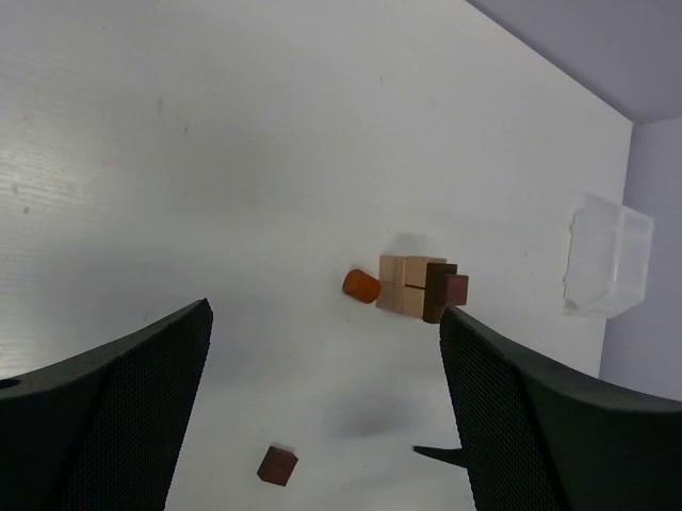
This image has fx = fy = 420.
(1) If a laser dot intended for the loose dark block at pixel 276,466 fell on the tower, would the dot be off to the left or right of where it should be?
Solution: right
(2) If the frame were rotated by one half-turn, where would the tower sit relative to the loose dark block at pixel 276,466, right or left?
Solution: left
